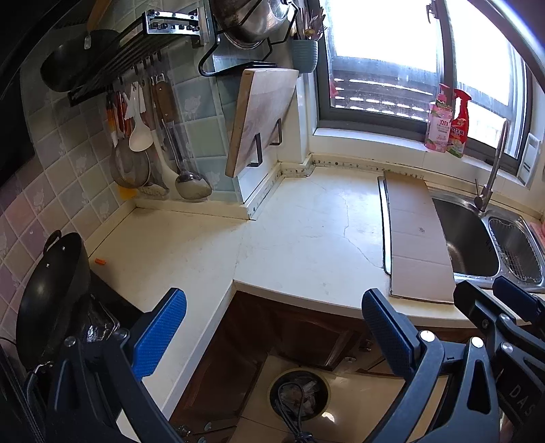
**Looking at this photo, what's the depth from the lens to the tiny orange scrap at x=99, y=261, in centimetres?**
48.7 centimetres

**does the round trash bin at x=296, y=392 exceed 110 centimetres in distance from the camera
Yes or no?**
no

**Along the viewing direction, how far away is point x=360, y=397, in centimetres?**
66.4 centimetres

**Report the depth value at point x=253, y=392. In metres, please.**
0.769 metres

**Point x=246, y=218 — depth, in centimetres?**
54.8 centimetres

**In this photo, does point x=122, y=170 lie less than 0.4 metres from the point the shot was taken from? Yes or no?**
no

